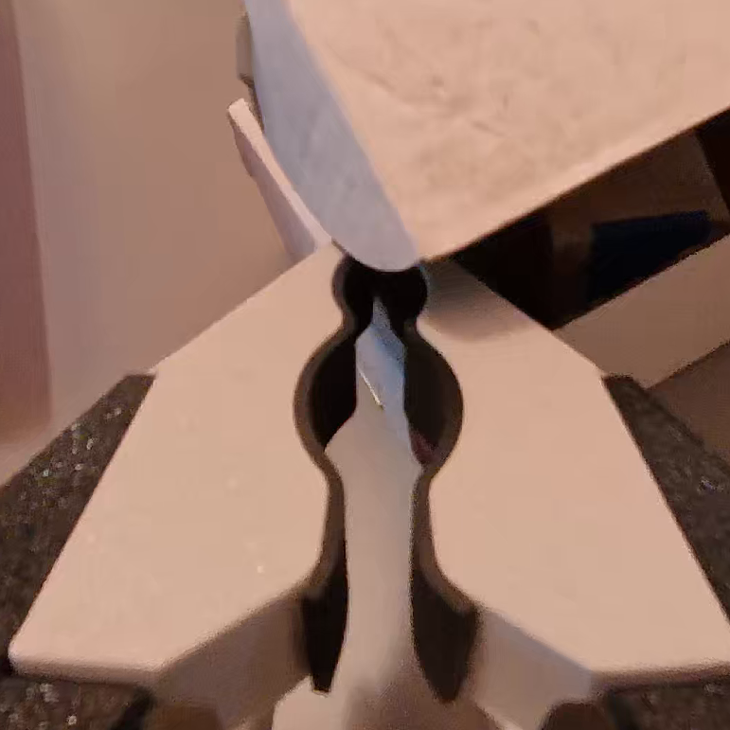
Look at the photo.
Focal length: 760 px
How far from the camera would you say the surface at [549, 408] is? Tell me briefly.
About 9.2 centimeters from the camera.
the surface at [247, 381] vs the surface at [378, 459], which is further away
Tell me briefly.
The surface at [378, 459].
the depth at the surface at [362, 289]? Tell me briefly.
Estimated at 12.2 centimeters.
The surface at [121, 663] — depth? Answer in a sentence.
I'd say 6.7 centimeters.
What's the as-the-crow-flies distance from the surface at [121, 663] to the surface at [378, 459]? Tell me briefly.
Close to 12.9 centimeters.
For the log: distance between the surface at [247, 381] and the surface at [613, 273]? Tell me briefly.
Just about 10.8 centimeters.
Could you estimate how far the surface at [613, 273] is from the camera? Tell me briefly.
Roughly 17.3 centimeters from the viewpoint.
